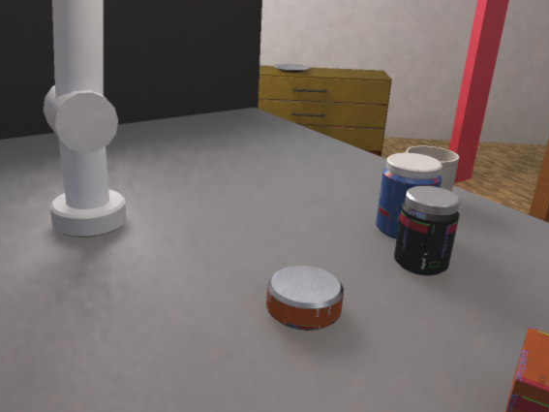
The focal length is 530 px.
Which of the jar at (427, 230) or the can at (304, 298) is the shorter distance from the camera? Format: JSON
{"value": "can"}

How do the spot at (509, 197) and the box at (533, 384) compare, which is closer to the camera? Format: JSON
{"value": "box at (533, 384)"}

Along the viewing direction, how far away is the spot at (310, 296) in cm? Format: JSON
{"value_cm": 57.6}

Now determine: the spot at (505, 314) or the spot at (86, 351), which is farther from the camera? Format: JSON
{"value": "spot at (505, 314)"}

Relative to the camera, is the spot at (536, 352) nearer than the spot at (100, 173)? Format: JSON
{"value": true}

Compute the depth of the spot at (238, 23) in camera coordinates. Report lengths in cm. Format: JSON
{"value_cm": 135.9}

